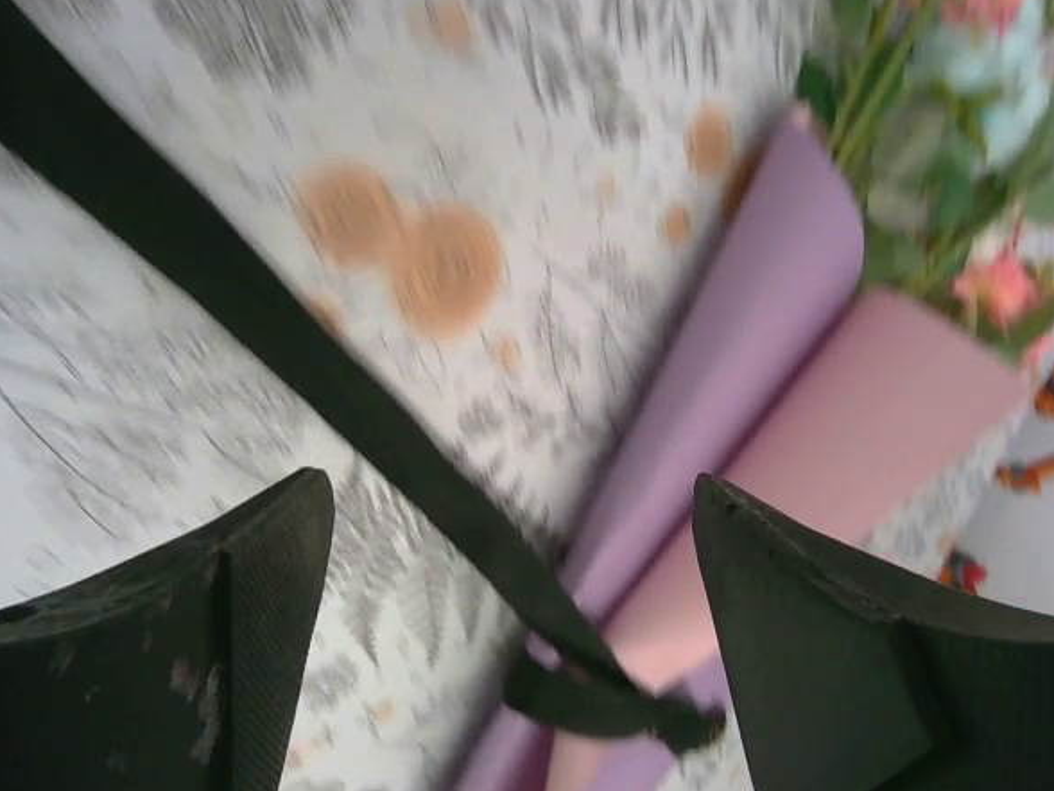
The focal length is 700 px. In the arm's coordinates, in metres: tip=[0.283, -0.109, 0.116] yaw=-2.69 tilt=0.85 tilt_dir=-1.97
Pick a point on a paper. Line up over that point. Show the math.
Paper: at (744, 341)
Where the gripper would land: (302, 371)
Error right in the picture ≈ 0.173 m
Error up in the picture ≈ -0.012 m, after correcting for the viewing angle (in raw pixels, the point is above the landing spot)
Picture right, in the arm's axes = (cos(yaw), sin(yaw)) = (cos(-2.69), sin(-2.69)) = (-0.900, -0.436)
Picture up, in the arm's axes = (-sin(yaw), cos(yaw)) = (0.436, -0.900)
Move = error right × picture right + error up × picture up = 0.173 × (-0.900, -0.436) + (-0.012) × (0.436, -0.900) = (-0.161, -0.065) m
Goal = tip + move = (0.283, -0.109) + (-0.161, -0.065) = (0.122, -0.174) m
Length of the move = √((-0.161)² + (-0.065)²) = 0.174 m
Lined up before the move (within 0.02 m)? 0.174 ≥ 0.02, so no
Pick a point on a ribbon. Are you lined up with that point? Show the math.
Ribbon: at (260, 305)
Where the gripper would land: (302, 371)
Error right in the picture ≈ -0.011 m
Error up in the picture ≈ 0.023 m
Picture right, in the arm's axes = (cos(yaw), sin(yaw)) = (cos(-2.69), sin(-2.69)) = (-0.900, -0.436)
Picture up, in the arm's axes = (-sin(yaw), cos(yaw)) = (0.436, -0.900)
Move = error right × picture right + error up × picture up = -0.011 × (-0.900, -0.436) + 0.023 × (0.436, -0.900) = (0.020, -0.016) m
Goal = tip + move = (0.283, -0.109) + (0.020, -0.016) = (0.303, -0.125) m
Length of the move = √(0.020² + (-0.016)²) = 0.026 m
Lined up (within 0.02 m)? 0.026 ≥ 0.02, so no
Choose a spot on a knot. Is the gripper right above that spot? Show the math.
Knot: at (610, 702)
Where the gripper would land: (302, 371)
Error right in the picture ≈ 0.099 m
Error up in the picture ≈ -0.159 m
Picture right, in the arm's axes = (cos(yaw), sin(yaw)) = (cos(-2.69), sin(-2.69)) = (-0.900, -0.436)
Picture up, in the arm's axes = (-sin(yaw), cos(yaw)) = (0.436, -0.900)
Move = error right × picture right + error up × picture up = 0.099 × (-0.900, -0.436) + (-0.159) × (0.436, -0.900) = (-0.158, 0.100) m
Goal = tip + move = (0.283, -0.109) + (-0.158, 0.100) = (0.125, -0.009) m
Length of the move = √((-0.158)² + 0.100²) = 0.187 m
Lined up (within 0.02 m)? 0.187 ≥ 0.02, so no
